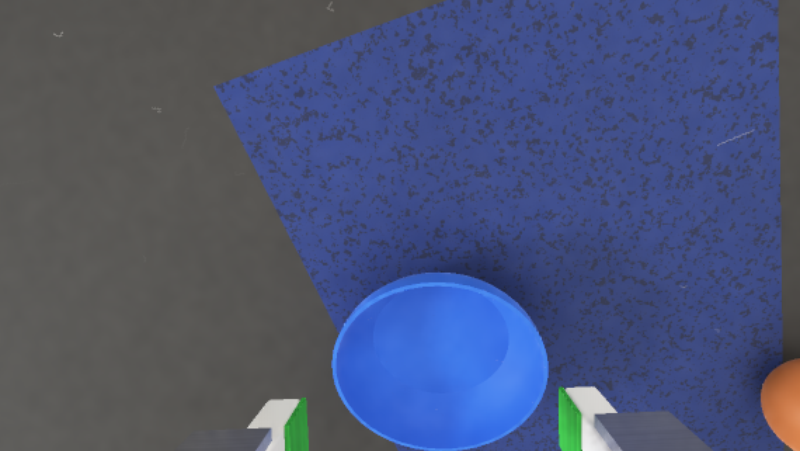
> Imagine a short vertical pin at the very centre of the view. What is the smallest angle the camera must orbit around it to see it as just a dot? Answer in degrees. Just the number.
25
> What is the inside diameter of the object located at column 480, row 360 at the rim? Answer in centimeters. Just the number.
11.2
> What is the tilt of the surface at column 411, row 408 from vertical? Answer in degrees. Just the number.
40
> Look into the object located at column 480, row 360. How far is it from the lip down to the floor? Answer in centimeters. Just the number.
2.8
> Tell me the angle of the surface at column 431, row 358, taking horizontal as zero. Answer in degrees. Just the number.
0
